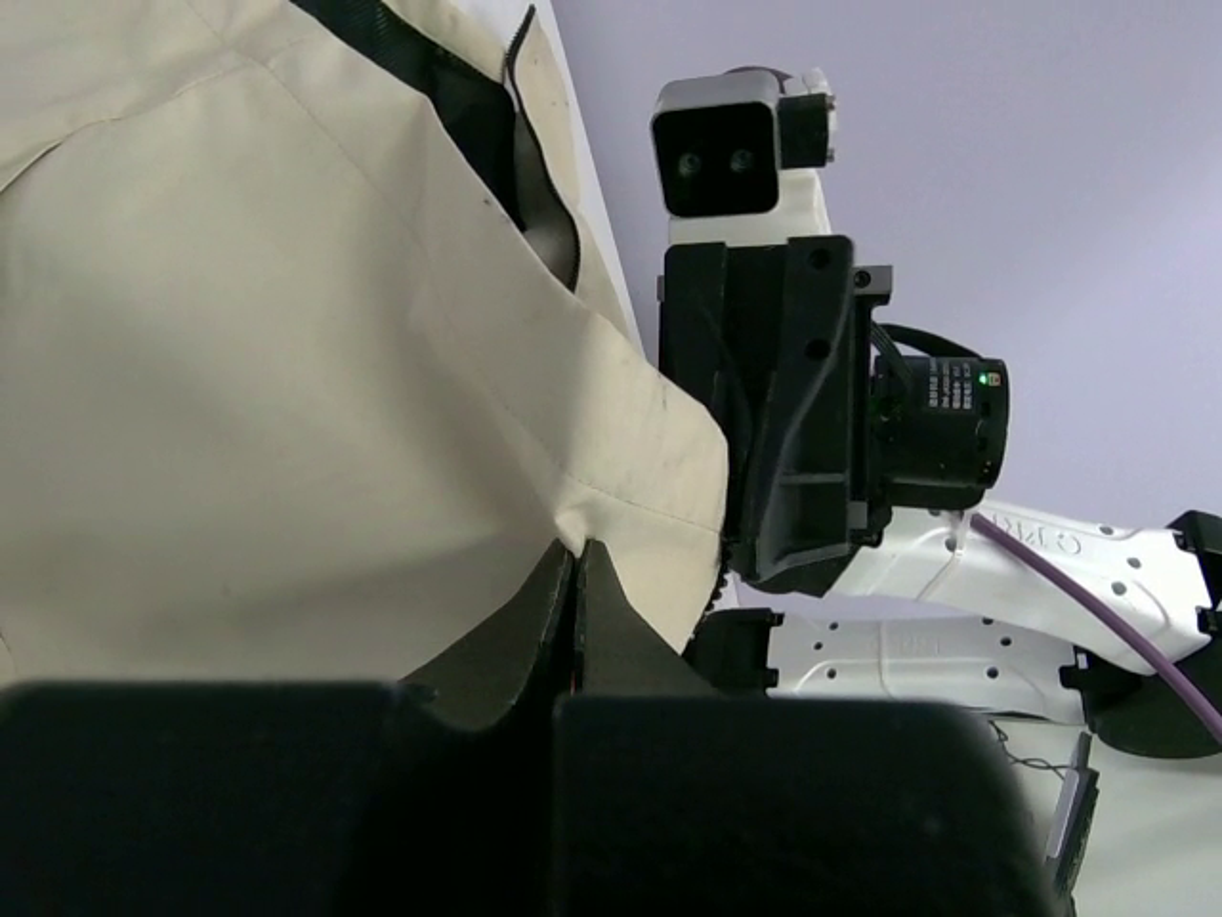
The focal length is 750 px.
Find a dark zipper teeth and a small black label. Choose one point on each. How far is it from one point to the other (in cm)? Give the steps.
Dark zipper teeth: at (524, 29), depth ≈ 49.3 cm
Small black label: at (951, 383), depth ≈ 32.0 cm
Offset in the image plane ≈ 32.5 cm
Depth offset = 49.3 - 32.0 = 17.3 cm
Total distance = √(offset in the image plane² + depth offset²) = √(32.5² + 17.3²) = 36.8 cm
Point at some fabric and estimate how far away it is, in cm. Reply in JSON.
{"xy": [312, 405], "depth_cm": 19.7}
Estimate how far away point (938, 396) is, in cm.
31.8
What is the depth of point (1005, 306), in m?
0.654
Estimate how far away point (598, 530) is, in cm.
16.1
